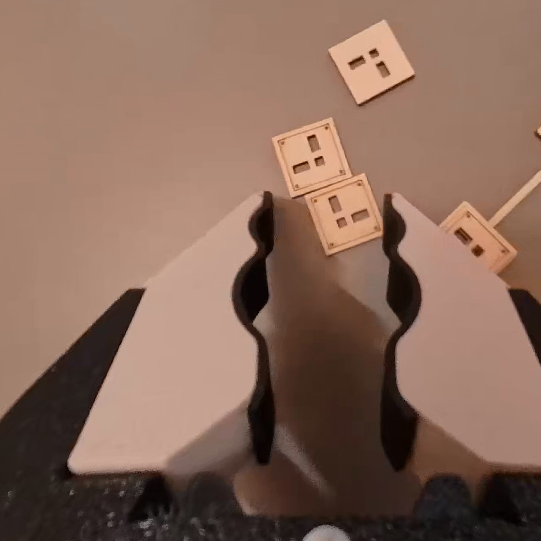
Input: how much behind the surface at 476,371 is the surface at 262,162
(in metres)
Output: About 0.087 metres.
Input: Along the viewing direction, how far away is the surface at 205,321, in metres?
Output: I'd estimate 0.090 metres.
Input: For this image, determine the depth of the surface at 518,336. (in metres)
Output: About 0.079 metres.
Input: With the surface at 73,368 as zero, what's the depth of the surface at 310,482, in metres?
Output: by 0.073 metres
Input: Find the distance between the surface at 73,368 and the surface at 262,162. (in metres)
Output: Looks like 0.100 metres.
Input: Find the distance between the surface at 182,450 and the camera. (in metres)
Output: Its depth is about 0.068 metres.
